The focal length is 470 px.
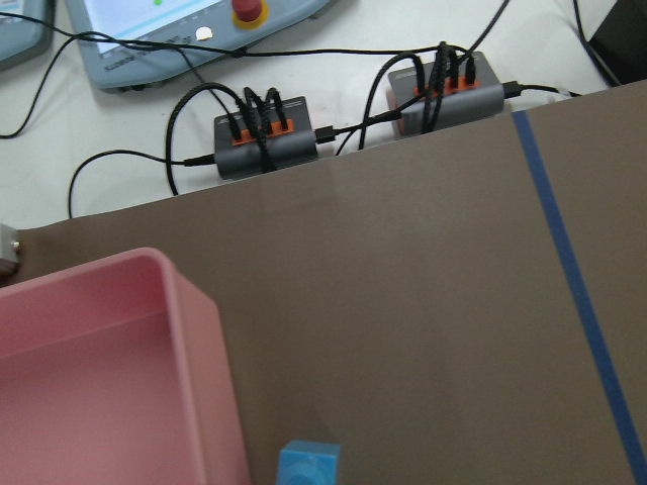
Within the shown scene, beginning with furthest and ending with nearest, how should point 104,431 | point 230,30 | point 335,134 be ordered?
point 230,30, point 335,134, point 104,431

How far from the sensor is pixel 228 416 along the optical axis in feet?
0.890

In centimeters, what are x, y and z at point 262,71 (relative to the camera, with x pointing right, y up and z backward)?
(-6.5, 17.8, -48.9)

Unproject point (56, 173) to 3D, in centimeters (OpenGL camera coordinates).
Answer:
(-27.7, 7.0, -48.1)

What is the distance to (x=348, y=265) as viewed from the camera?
1.049ft

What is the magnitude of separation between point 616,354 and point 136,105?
0.480 metres

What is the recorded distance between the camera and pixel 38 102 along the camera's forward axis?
1.659 ft

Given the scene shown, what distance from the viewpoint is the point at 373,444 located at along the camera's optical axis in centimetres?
28.9

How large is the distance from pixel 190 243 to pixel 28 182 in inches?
10.41

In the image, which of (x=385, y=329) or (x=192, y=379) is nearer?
(x=192, y=379)

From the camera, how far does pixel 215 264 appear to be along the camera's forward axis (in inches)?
12.89

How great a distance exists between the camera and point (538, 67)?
1.534 feet

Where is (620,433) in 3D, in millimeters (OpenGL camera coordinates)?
(177, -116, -278)

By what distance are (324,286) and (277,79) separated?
265 mm

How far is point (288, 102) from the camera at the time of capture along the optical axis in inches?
18.01

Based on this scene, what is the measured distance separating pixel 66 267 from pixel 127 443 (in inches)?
5.12

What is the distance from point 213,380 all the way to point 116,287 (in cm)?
7.4

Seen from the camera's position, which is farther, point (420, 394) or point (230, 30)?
point (230, 30)

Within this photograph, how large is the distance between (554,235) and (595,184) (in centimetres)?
4.8

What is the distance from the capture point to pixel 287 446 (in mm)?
274

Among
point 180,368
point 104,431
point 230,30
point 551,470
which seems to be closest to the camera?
point 180,368

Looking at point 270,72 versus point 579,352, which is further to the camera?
point 270,72

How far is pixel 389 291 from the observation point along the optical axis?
0.313 meters
